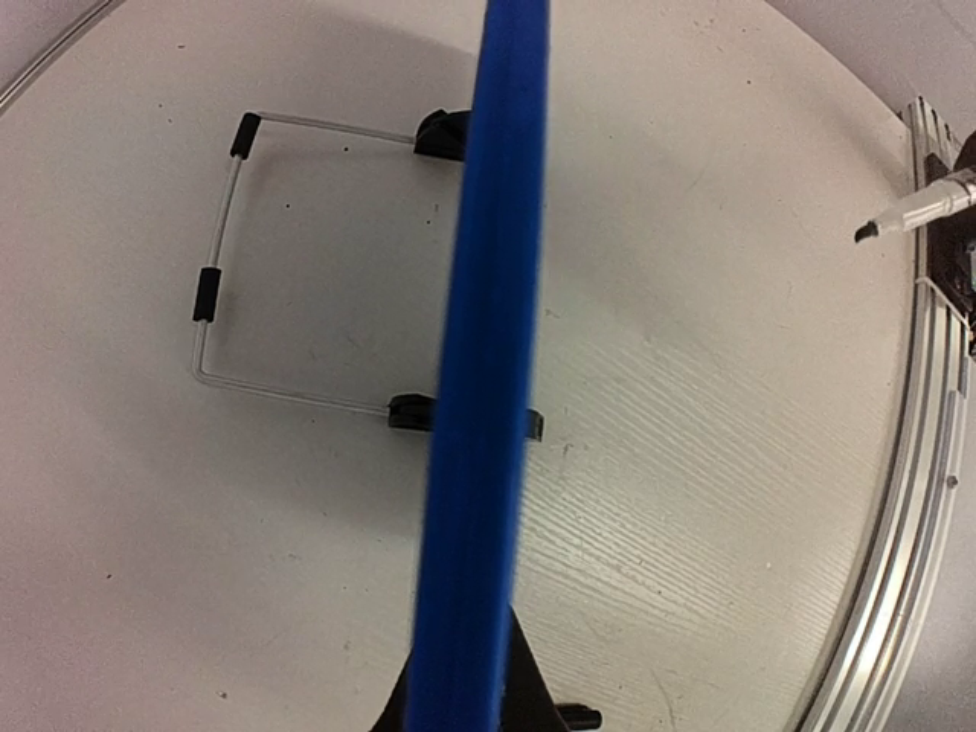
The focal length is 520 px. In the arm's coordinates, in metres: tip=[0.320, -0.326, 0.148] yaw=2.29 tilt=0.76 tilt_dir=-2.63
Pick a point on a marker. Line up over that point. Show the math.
Marker: at (900, 214)
Where the gripper would land: (417, 555)
Gap right in the picture: about 0.105 m
Gap up in the picture: about 0.086 m
Picture right, in the arm's axes = (cos(yaw), sin(yaw)) = (cos(2.29), sin(2.29)) = (-0.659, 0.752)
Picture up, in the arm's axes = (-sin(yaw), cos(yaw)) = (-0.752, -0.659)
Move = gap right * picture right + gap up * picture up = 0.105 * (-0.659, 0.752) + 0.086 * (-0.752, -0.659) = (-0.134, 0.022) m
Target = tip + move = (0.320, -0.326) + (-0.134, 0.022) = (0.186, -0.304) m
Length of the move = sqrt((-0.134)^2 + 0.022^2) = 0.136 m
Lined up to begin with (within 0.02 m)? 0.136 >= 0.02, so no
